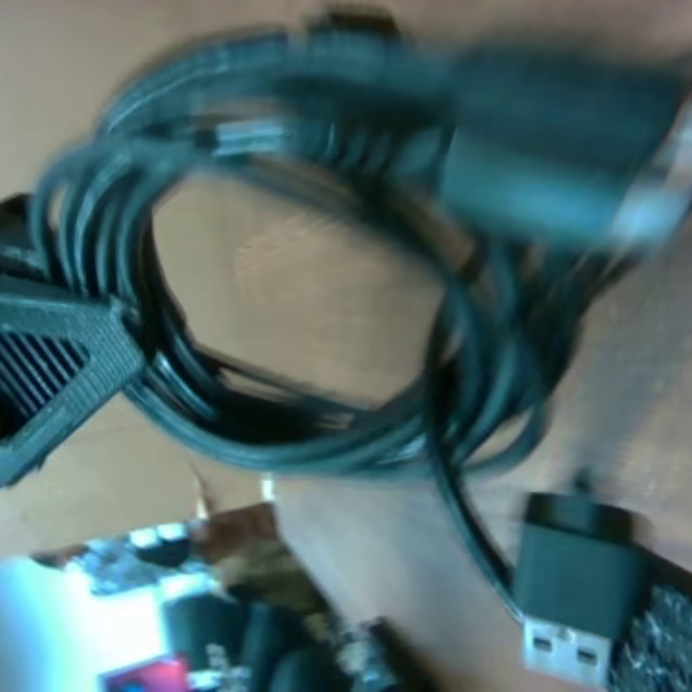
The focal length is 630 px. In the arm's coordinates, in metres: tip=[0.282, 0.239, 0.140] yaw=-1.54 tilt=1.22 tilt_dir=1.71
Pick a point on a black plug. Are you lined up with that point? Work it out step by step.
Black plug: pixel (581, 569)
Where the gripper would land if lowered vertically: right of the image
Error right in the image ≈ 0.021 m, after correcting for the viewing angle (in raw pixels, the point is left of the landing spot)
Error up in the image ≈ 0.011 m
Image right, in the arm's axes = (cos(yaw), sin(yaw)) = (cos(-1.54), sin(-1.54)) = (0.031, -1.000)
Image up, in the arm's axes = (-sin(yaw), cos(yaw)) = (1.000, 0.031)
Move = error right * image right + error up * image up = 0.021 * (0.031, -1.000) + 0.011 * (1.000, 0.031) = (0.012, -0.021) m
Target = tip + move = (0.282, 0.239) + (0.012, -0.021) = (0.294, 0.218) m
Length of the move = sqrt(0.012^2 + (-0.021)^2) = 0.024 m
Lined up (within 0.02 m)? 0.024 >= 0.02, so no
